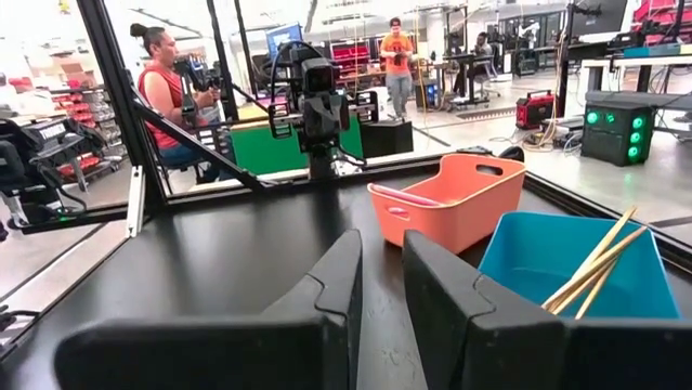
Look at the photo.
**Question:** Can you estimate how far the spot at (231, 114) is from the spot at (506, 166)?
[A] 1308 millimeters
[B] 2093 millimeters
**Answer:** [B]

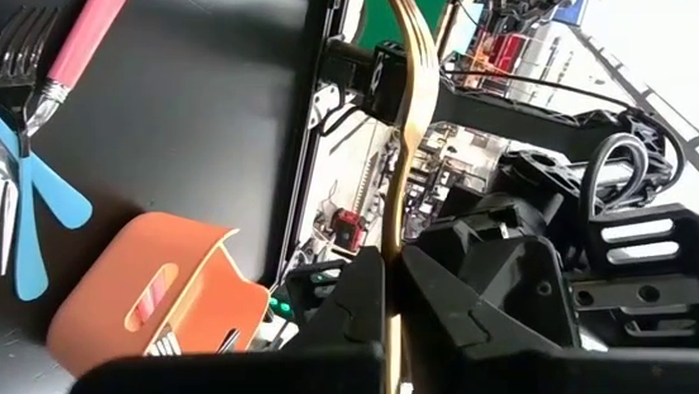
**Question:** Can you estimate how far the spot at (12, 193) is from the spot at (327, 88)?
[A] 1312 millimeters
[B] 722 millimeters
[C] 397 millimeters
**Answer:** [C]

